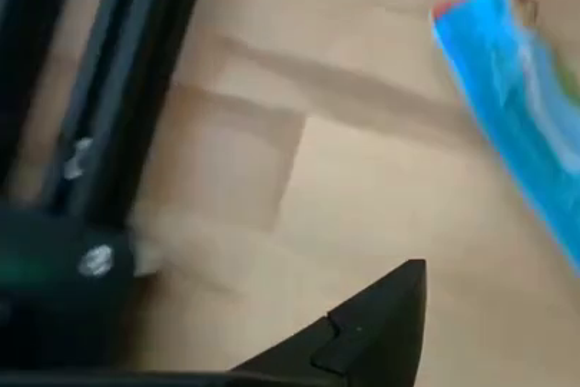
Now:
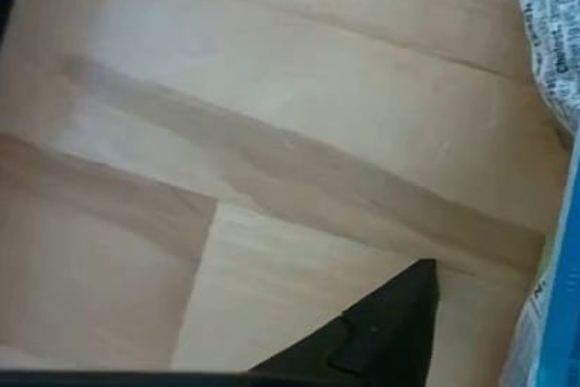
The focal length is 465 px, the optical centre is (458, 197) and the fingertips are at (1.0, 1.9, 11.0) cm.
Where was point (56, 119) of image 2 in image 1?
[217, 74]
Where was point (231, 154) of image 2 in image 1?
[316, 86]
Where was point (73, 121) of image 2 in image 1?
[226, 73]
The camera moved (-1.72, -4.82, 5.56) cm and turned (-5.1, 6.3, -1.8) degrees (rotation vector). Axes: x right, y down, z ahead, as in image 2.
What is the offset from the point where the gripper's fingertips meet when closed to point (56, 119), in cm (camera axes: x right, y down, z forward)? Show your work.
Same point in image 1: (217, 74)
Lens distortion: small
With the camera's turn undone = (217, 74) rotated by (5.1, -6.3, 1.8) degrees = (144, 9)
Disparity in y = 9 − 119 = -110 px
Pixels from centre = 9 − 197 = -188 px
Depth = (focal length × move down − pixels from centre × move ahead) / disparity = (465 × (-4.82) − (-188) × 5.56) / (-110) = (-2241.3 − (-1045.28)) / (-110) = -1196.02 / (-110) = 10.9 cm
Right of the camera ≈ -9.6 cm
Down from the camera ≈ -1.8 cm
Offset = (right, down, depth) − fingertips = (-9.6, -1.8, 10.9) − (1.0, 1.9, 11.0) = (-10.6, -3.7, -0.1) cm
Between the fingers? no
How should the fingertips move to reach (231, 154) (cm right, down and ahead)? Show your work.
Same point in image 1: (316, 86)
Lens distortion: small
With the camera's turn undone = (316, 86) rotated by (5.1, -6.3, 1.8) degrees = (258, 30)
Disparity in y = 30 − 154 = -124 px
Pixels from centre = 30 − 197 = -167 px
Depth = (focal length × move down − pixels from centre × move ahead) / disparity = (465 × (-4.82) − (-167) × 5.56) / (-124) = (-2241.3 − (-928.52)) / (-124) = -1312.78 / (-124) = 10.6 cm
Right of the camera = (x − centre x) × depth / focal length = (231 − 458) × 10.6 / 465 = -5.2 cm
Down from the camera = (y − centre y) × depth / focal length = (154 − 197) × 10.6 / 465 = -1.0 cm
Offset = (right, down, depth) − fingertips = (-5.2, -1.0, 10.6) − (1.0, 1.9, 11.0) = (-6.2, -2.9, -0.4) cm
Between the fingers? no
